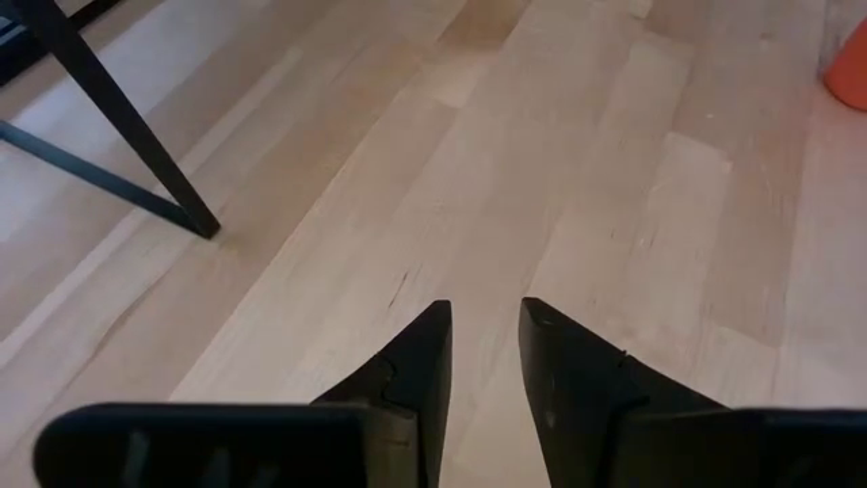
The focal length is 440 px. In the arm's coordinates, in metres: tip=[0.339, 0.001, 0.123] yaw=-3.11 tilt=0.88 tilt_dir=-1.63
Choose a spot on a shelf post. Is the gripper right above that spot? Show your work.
Shelf post: pixel (129, 136)
Going straight down, the gripper lands at: (433, 415)
Error right in the picture ≈ -0.135 m
Error up in the picture ≈ 0.094 m
Picture right, in the arm's axes = (cos(yaw), sin(yaw)) = (cos(-3.11), sin(-3.11)) = (-1.000, -0.032)
Picture up, in the arm's axes = (-sin(yaw), cos(yaw)) = (0.032, -1.000)
Move = error right × picture right + error up × picture up = -0.135 × (-1.000, -0.032) + 0.094 × (0.032, -1.000) = (0.138, -0.090) m
Target = tip + move = (0.339, 0.001) + (0.138, -0.090) = (0.477, -0.089) m
Distance to move = √(0.138² + (-0.090)²) = 0.165 m
Lined up (within 0.02 m)? 0.165 ≥ 0.02, so no
